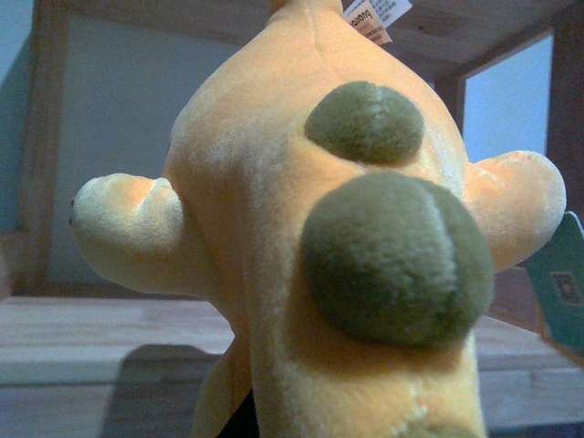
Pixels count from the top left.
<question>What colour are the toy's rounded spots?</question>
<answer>They are olive green.</answer>
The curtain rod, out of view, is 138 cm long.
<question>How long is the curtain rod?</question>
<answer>138 cm</answer>
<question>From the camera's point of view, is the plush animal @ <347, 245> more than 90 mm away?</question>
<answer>No</answer>
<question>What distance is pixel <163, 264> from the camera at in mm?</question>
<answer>About 123 mm.</answer>
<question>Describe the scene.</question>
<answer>A soft orange-yellow plush toy with rounded olive-green bumps fills much of the view, seen close up. Behind it is a light wooden shelf or frame with pale bluish panels. A white tag sticks out at the top and part of a teal tag shows at the right.</answer>
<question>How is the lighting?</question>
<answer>The lighting is rather dim, with the background in shadow.</answer>
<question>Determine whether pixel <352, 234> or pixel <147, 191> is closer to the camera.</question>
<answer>Pixel <352, 234>.</answer>
